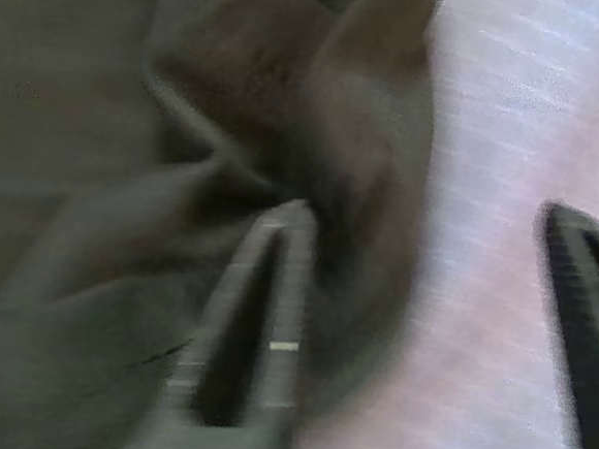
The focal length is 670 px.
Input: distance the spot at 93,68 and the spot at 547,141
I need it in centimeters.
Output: Somewhere around 12cm.
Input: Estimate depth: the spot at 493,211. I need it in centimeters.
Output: Looks like 17cm.
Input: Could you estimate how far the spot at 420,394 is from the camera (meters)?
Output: Roughly 0.17m.
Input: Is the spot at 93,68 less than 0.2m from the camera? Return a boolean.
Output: true
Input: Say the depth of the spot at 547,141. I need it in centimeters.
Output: Roughly 17cm from the viewpoint.
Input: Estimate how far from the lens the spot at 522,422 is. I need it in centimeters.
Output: I'd estimate 17cm.
